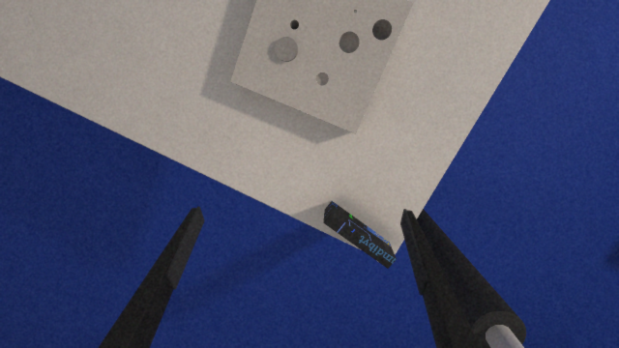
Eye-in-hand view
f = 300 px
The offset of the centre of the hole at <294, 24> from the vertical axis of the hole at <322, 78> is 7.9 centimetres.
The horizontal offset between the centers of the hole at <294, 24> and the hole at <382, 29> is 11.6 centimetres.
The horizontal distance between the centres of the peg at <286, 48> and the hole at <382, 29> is 12.9 centimetres.
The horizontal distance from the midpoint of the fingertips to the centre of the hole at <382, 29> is 17.1 centimetres.
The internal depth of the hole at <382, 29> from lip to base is 3.5 centimetres.
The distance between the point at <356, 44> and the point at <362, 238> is 27.5 centimetres.
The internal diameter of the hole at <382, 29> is 2.5 centimetres.
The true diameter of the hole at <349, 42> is 2.7 centimetres.
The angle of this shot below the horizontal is 77°.
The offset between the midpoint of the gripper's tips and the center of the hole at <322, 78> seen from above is 9.1 centimetres.
